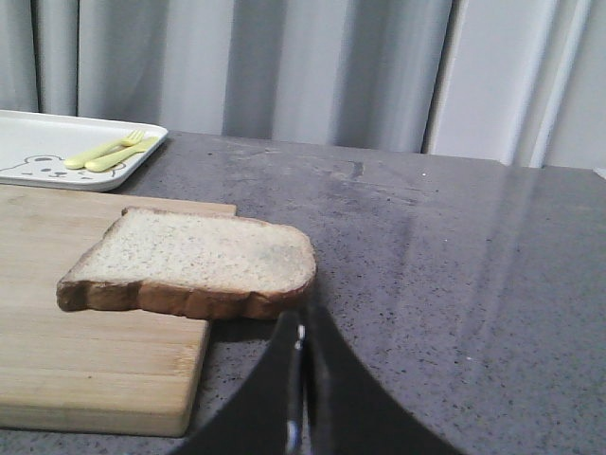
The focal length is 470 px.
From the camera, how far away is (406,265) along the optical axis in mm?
378

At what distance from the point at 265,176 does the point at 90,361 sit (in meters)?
0.366

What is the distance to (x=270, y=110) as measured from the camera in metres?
0.748

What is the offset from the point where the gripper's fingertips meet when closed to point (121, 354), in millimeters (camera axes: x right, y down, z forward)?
(-88, 34, 106)

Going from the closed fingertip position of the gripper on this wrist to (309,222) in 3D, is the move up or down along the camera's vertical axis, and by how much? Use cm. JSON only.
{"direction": "up", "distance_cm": 2.7}

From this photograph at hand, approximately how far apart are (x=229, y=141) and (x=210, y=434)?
66.2cm

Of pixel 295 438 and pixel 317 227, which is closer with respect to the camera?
pixel 295 438

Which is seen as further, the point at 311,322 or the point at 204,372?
the point at 204,372

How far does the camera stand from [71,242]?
32.2cm

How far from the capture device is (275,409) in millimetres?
72

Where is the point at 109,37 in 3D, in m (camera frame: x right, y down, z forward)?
(-0.280, -0.263, 0.691)

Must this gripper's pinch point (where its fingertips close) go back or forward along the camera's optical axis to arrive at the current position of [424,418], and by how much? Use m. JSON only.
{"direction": "forward", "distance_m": 0.112}

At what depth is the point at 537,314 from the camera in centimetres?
33.0

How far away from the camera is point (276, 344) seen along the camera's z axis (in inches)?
3.70

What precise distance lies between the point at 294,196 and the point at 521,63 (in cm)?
44.1

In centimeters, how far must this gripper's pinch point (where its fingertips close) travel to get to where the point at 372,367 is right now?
15.5

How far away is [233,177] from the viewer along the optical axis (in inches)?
21.36

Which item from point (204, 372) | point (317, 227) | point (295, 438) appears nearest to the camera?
point (295, 438)

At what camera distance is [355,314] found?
30.5 cm

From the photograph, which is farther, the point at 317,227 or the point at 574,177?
the point at 574,177

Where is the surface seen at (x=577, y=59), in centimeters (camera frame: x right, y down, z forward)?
(40.7, -23.1, 69.1)

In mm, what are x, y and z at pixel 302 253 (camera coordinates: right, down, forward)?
(2, 25, 309)

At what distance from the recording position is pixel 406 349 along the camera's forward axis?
0.905 feet

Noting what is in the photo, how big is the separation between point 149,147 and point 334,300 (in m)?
0.380

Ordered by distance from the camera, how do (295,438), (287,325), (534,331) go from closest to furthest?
(295,438) → (287,325) → (534,331)

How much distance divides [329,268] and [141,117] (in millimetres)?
529

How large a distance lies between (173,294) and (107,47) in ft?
1.881
